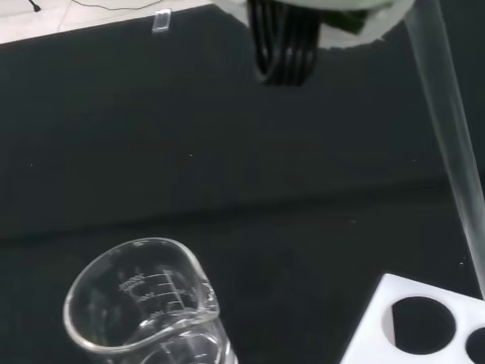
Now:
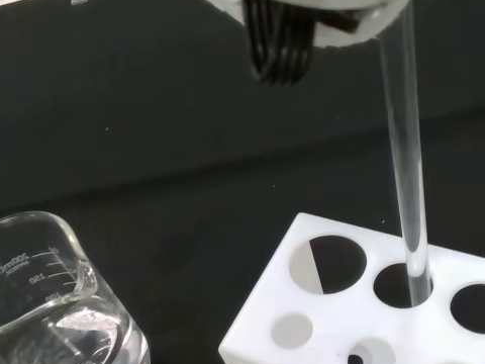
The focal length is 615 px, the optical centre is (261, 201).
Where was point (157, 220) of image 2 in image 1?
[242, 246]
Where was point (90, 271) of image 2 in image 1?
[211, 295]
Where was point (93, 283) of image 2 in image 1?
[216, 307]
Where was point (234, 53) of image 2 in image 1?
[312, 89]
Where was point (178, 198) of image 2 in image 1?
[262, 227]
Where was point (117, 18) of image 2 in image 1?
[197, 49]
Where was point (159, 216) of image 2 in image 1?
[244, 243]
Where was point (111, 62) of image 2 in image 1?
[193, 91]
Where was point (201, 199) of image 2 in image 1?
[284, 229]
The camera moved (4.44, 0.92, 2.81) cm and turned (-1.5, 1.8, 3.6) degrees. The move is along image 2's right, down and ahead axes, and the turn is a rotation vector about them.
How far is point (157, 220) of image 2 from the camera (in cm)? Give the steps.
Same point in image 1: (242, 246)
Lens distortion: small
Corrected for the turn = (242, 246) rotated by (1.5, -1.8, -3.6) degrees = (225, 232)
Disparity in x = 225 - 157 = 68 px
Pixels from centre = 225 - 261 = -36 px
Depth = (focal length * move right - pixels from centre * move ahead) / disparity = (615 * 4.44 - (-36) * 2.81) / 68 = (2730.6 - (-101.16)) / 68 = 2831.76 / 68 = 41.6 cm
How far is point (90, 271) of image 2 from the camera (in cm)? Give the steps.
Same point in image 1: (211, 295)
Lens distortion: small
Corrected for the turn = (211, 295) rotated by (1.5, -1.8, -3.6) degrees = (197, 282)
Disparity in x = 197 - 90 = 107 px
Pixels from centre = 197 - 261 = -64 px
Depth = (focal length * move right - pixels from centre * move ahead) / disparity = (615 * 4.44 - (-64) * 2.81) / 107 = (2730.6 - (-179.84)) / 107 = 2910.44 / 107 = 27.2 cm
